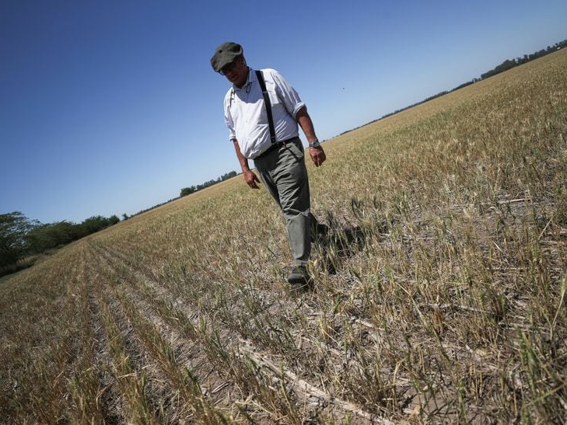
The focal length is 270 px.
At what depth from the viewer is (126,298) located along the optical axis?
4396mm

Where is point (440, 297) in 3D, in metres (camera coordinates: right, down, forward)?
(1.02, 0.55, 1.78)

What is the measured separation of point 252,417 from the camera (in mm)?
1450

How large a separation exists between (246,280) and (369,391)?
232cm

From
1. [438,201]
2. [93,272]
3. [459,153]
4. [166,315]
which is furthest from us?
[93,272]

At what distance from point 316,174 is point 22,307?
1010 cm

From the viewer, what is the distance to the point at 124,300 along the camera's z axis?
13.8 feet

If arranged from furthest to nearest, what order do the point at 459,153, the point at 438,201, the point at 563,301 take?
the point at 459,153 → the point at 438,201 → the point at 563,301

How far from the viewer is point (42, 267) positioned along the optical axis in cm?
2015

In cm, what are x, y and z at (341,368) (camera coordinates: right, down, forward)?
(33, 89, 157)

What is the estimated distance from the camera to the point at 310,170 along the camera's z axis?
1452 centimetres

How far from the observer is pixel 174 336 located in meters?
2.68

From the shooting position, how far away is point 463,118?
33.7 ft

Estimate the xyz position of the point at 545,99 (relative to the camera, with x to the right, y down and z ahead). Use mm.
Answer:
(7544, -3272, 7914)

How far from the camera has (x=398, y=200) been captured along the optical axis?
391 cm

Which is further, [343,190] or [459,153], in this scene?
[343,190]

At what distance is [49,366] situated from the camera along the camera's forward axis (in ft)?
10.0

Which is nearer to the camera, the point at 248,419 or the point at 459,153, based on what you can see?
the point at 248,419

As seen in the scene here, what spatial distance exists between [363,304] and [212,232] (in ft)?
19.9

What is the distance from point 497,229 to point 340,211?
314 centimetres

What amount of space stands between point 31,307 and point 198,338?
7.51m

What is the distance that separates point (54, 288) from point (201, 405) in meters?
10.2
